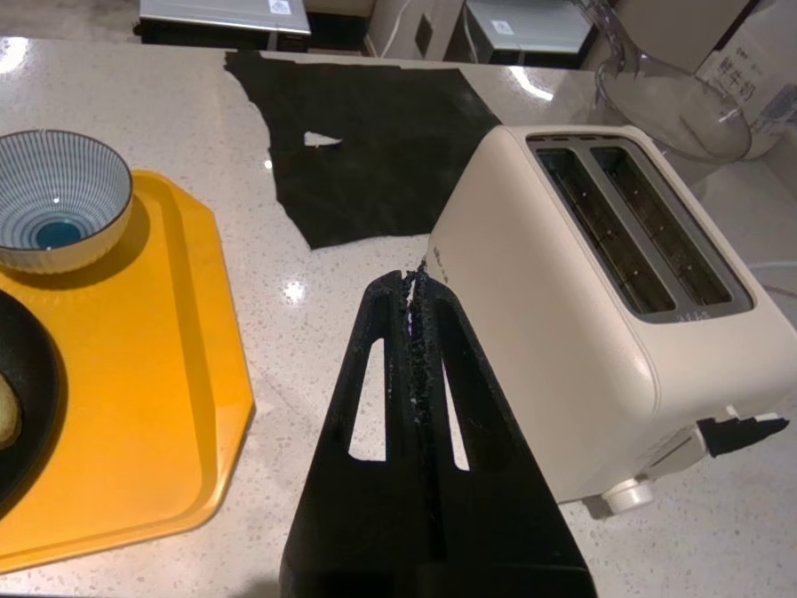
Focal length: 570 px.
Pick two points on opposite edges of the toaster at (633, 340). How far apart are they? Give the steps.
True size ≈ 23.0 cm
Edge pixels: (513, 127), (700, 458)
Size in pixels = √((700 − 513)² + (458 − 127)²) = 380 px
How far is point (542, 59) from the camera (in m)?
1.870
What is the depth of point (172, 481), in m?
0.359
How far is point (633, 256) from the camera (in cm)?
32.1
